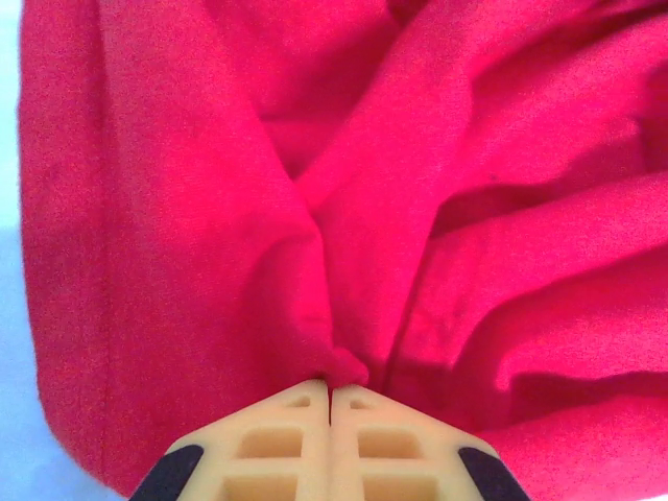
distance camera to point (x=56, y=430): 4.0 in
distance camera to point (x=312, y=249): 4.0 in
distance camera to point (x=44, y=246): 4.1 in
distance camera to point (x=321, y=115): 4.4 in
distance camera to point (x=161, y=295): 4.1 in
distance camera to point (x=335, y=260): 4.1 in
